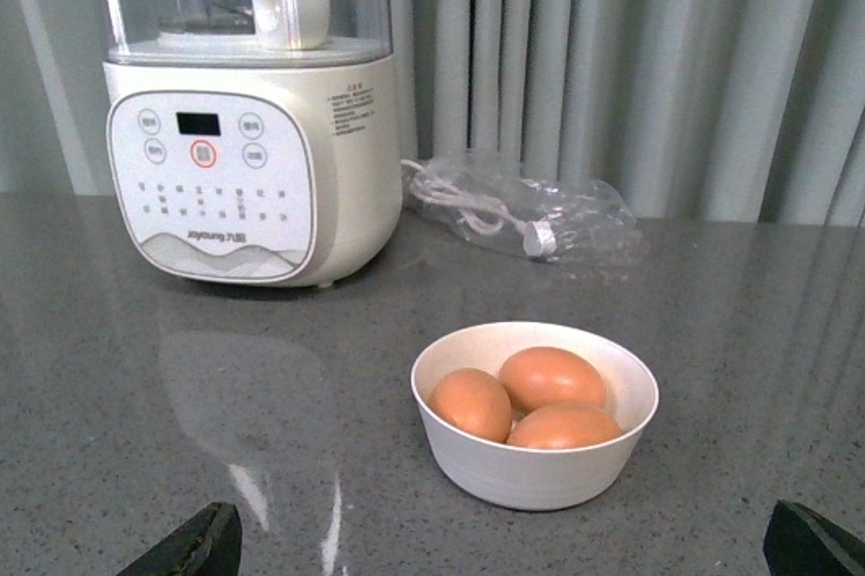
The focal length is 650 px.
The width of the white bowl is 4.2 inches.
